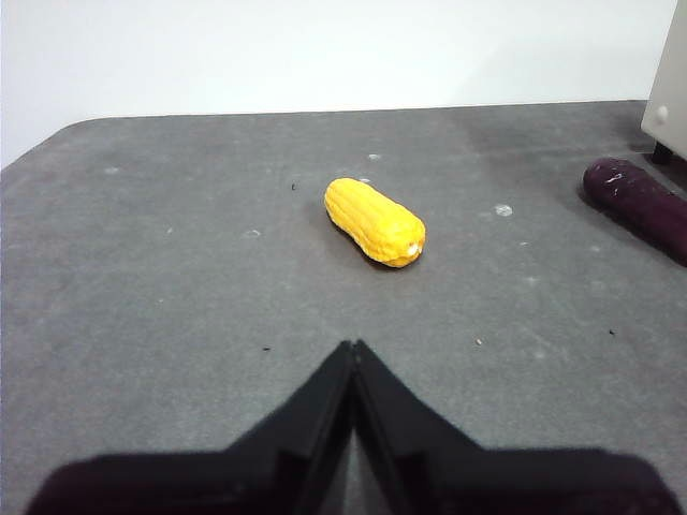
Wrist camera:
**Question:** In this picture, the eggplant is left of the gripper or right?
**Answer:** right

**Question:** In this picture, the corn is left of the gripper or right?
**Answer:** right

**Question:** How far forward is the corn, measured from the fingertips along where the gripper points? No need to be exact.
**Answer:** around 23cm

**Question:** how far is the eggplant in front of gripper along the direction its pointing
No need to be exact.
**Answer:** around 32cm

